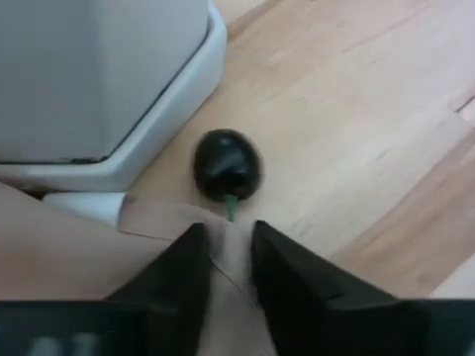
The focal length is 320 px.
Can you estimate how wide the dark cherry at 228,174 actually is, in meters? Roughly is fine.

0.02 meters

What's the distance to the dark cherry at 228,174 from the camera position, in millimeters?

104 millimeters

